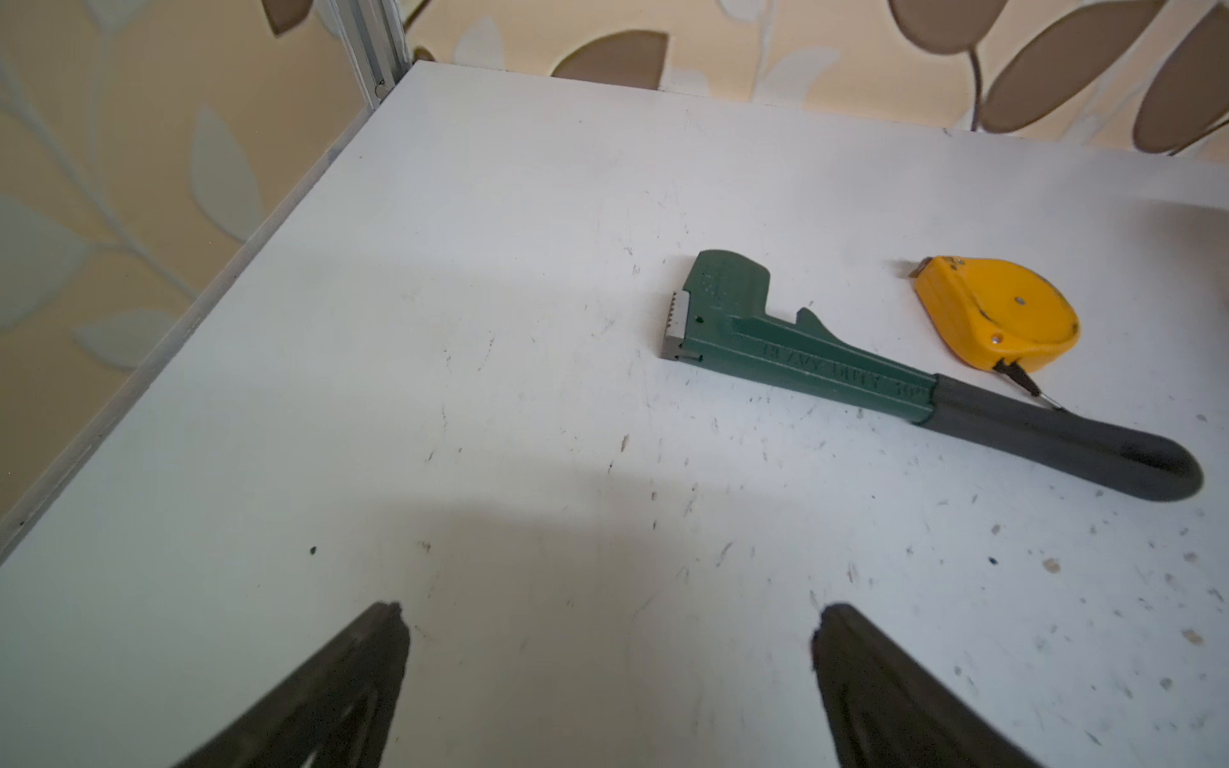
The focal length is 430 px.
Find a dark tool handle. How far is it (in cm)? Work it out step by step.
Location: (1060, 446)
Edges: (1056, 468), (1073, 414)
Apparent size = √((1073 - 1056)² + (468 - 414)²) = 57 px
Real size ≈ 2.5 cm
Distance = focal length · real size / apparent size = 430 · 2.5 / 57 = 18.9 cm
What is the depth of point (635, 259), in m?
0.241
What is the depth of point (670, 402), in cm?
19.3
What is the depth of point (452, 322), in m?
0.211
